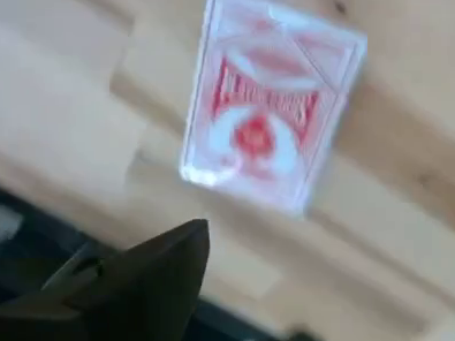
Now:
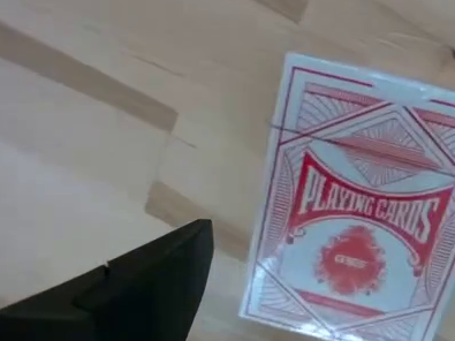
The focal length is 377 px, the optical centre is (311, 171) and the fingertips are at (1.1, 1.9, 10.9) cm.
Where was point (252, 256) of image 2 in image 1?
[187, 131]
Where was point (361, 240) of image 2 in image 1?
[260, 122]
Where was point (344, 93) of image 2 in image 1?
[249, 16]
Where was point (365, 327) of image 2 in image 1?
[264, 185]
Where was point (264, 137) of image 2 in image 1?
[195, 41]
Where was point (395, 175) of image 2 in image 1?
[282, 79]
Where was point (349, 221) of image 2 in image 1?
[253, 109]
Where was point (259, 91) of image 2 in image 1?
[196, 7]
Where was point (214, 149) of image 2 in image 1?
[161, 46]
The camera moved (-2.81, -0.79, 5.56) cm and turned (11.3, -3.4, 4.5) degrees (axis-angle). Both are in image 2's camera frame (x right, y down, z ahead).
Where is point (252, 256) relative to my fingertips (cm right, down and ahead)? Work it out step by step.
Match in image 1: (187, 131)
Lens distortion: small
Corrected for the turn = (187, 131) rotated by (-11.3, 3.4, -4.5) degrees = (211, 214)
Disparity in y = 214 − 256 = -42 px
Pixels from centre = 214 − 171 = 43 px
Depth = (focal length × move down − pixels from centre × move ahead) ÷ disparity = (377 × (-0.79) − 43 × 5.56) ÷ (-42) = (-297.83 − 239.08) ÷ (-42) = -536.91 ÷ (-42) = 12.8 cm
Right of the camera = (x − centre x) × depth ÷ focal length = (252 − 311) × 12.8 ÷ 377 = -2.0 cm
Down from the camera = (y − centre y) × depth ÷ focal length = (256 − 171) × 12.8 ÷ 377 = 2.9 cm
Offset = (right, down, depth) − fingertips = (-2.0, 2.9, 12.8) − (1.1, 1.9, 10.9) = (-3.1, 1.0, 1.9) cm
Would closing now pinch that exact spot? maybe
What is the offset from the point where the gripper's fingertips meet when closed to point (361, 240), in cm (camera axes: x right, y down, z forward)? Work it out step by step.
Match in image 1: (260, 122)
Lens distortion: small
Corrected for the turn = (260, 122) rotated by (-11.3, 3.4, -4.5) degrees = (282, 200)
Disparity in x = 282 − 361 = -79 px
Pixels from centre = 282 − 311 = -29 px
Depth = (focal length × move right − pixels from centre × move ahead) ÷ disparity = (377 × (-2.81) − (-29) × 5.56) ÷ (-79) = (-1059.37 − (-161.24)) ÷ (-79) = -898.13 ÷ (-79) = 11.4 cm
Right of the camera = (x − centre x) × depth ÷ focal length = (361 − 311) × 11.4 ÷ 377 = 1.5 cm
Down from the camera = (y − centre y) × depth ÷ focal length = (240 − 171) × 11.4 ÷ 377 = 2.1 cm
Offset = (right, down, depth) − fingertips = (1.5, 2.1, 11.4) − (1.1, 1.9, 10.9) = (0.4, 0.2, 0.5) cm
Would closing now pinch that exact spot? yes
